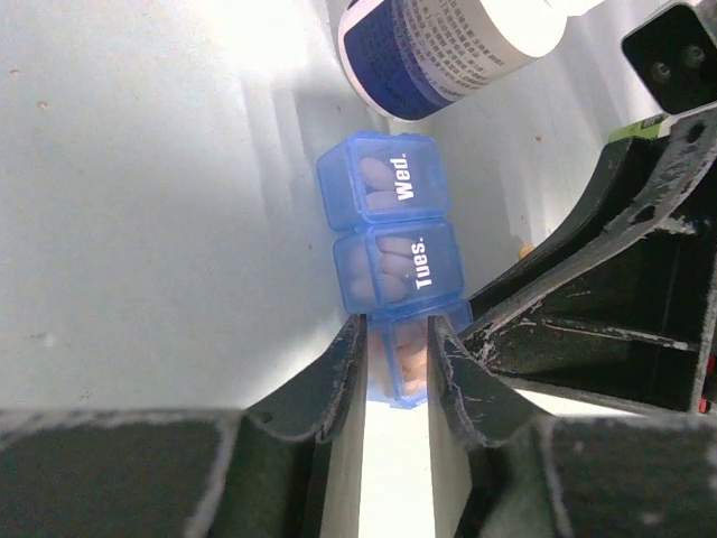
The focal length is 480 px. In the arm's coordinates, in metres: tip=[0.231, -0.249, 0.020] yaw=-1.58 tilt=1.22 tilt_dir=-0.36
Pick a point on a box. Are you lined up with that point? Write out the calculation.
Box: at (380, 174)
Spot straight below the gripper: (400, 331)
Gap right in the image ~ -0.010 m
Gap up in the image ~ 0.048 m
Image right, in the arm's axes = (cos(yaw), sin(yaw)) = (cos(-1.58), sin(-1.58)) = (-0.009, -1.000)
Image up, in the arm's axes = (-sin(yaw), cos(yaw)) = (1.000, -0.009)
Move = gap right * image right + gap up * image up = -0.010 * (-0.009, -1.000) + 0.048 * (1.000, -0.009) = (0.048, 0.010) m
Goal = tip + move = (0.231, -0.249) + (0.048, 0.010) = (0.279, -0.239) m
Distance to move = sqrt(0.048**2 + 0.010**2) = 0.049 m
Lined up (within 0.02 m)? 0.049 >= 0.02, so no
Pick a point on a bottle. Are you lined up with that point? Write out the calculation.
Bottle: at (427, 49)
Spot straight below the gripper: (400, 331)
Gap right in the image ~ -0.005 m, after correcting for the viewing angle (in raw pixels, the point is right of the landing spot)
Gap up in the image ~ 0.086 m
Image right, in the arm's axes = (cos(yaw), sin(yaw)) = (cos(-1.58), sin(-1.58)) = (-0.009, -1.000)
Image up, in the arm's axes = (-sin(yaw), cos(yaw)) = (1.000, -0.009)
Move = gap right * image right + gap up * image up = -0.005 * (-0.009, -1.000) + 0.086 * (1.000, -0.009) = (0.086, 0.004) m
Goal = tip + move = (0.231, -0.249) + (0.086, 0.004) = (0.317, -0.245) m
Distance to move = sqrt(0.086**2 + 0.004**2) = 0.086 m
Lined up (within 0.02 m)? 0.086 >= 0.02, so no
